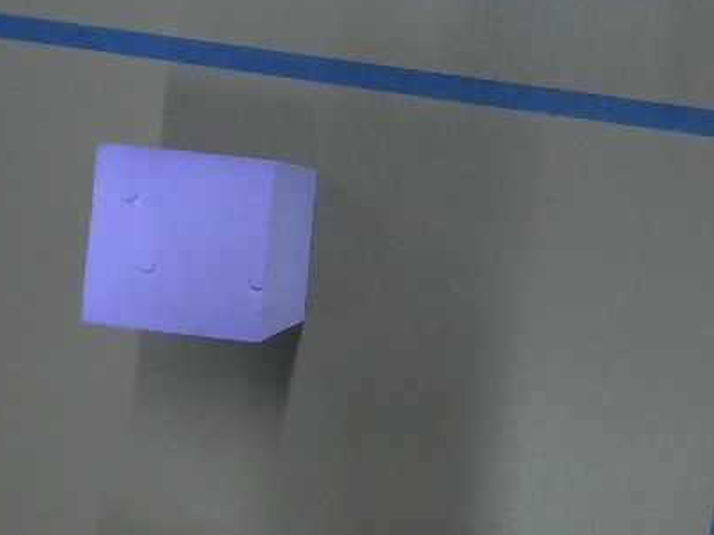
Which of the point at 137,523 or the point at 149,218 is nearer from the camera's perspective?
the point at 149,218

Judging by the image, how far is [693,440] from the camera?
12.29 inches

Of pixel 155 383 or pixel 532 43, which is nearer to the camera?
pixel 532 43

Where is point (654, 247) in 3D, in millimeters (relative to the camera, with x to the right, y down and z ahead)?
(116, -8, 310)

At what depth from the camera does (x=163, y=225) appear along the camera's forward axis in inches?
11.01

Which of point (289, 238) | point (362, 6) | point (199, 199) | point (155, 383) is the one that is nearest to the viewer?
point (199, 199)

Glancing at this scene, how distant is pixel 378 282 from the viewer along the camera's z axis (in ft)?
1.083

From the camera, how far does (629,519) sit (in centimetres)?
31.9

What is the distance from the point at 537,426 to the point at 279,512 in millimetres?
112

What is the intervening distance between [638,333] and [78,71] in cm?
25.1

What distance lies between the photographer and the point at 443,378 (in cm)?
32.8

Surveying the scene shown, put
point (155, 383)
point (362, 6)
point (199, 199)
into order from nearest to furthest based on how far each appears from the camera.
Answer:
point (199, 199) → point (362, 6) → point (155, 383)

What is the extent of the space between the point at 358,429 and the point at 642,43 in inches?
7.48

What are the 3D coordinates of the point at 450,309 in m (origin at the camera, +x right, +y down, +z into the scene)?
(0.038, 0.017, 0.326)

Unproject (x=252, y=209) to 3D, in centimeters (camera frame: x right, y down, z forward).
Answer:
(-3.4, -1.9, 27.4)

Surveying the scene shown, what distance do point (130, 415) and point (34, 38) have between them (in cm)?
16.1

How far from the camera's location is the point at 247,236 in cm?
27.5

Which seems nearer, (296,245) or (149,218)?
(149,218)

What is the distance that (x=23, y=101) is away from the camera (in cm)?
35.2

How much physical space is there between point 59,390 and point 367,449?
5.20 inches

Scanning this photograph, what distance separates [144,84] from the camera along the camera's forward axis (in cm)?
34.2

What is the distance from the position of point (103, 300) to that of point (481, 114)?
0.155m

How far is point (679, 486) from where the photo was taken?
0.314 metres
